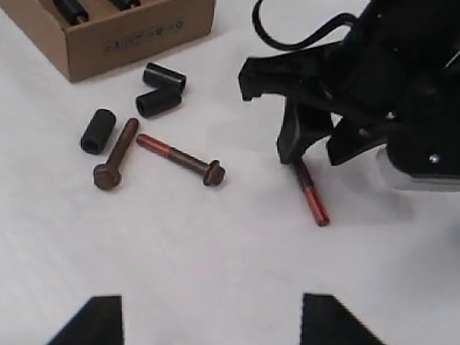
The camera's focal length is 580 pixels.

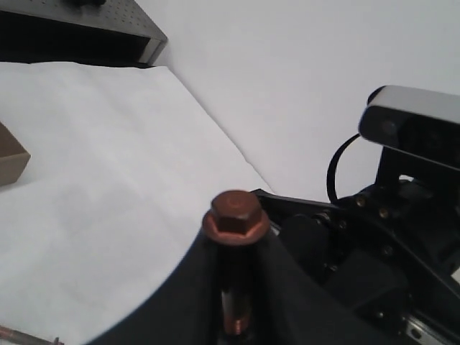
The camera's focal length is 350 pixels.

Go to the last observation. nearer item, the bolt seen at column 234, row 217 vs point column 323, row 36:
The bolt seen at column 234, row 217
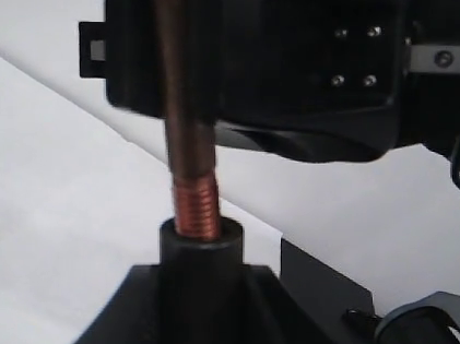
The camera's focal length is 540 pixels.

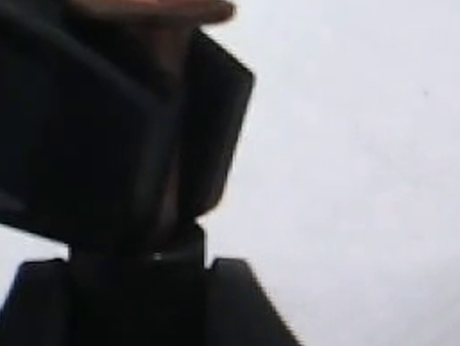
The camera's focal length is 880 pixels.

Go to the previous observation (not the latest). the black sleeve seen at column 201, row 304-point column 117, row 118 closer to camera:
The black sleeve seen at column 201, row 304
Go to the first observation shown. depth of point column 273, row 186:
44.1 centimetres
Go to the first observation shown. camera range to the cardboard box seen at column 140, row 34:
47.5 centimetres
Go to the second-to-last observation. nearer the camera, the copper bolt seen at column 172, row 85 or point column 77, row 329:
The copper bolt seen at column 172, row 85
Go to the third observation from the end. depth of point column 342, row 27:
64.6 centimetres
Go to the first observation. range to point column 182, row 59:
51.3 centimetres
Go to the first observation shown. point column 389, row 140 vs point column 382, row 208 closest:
Point column 389, row 140
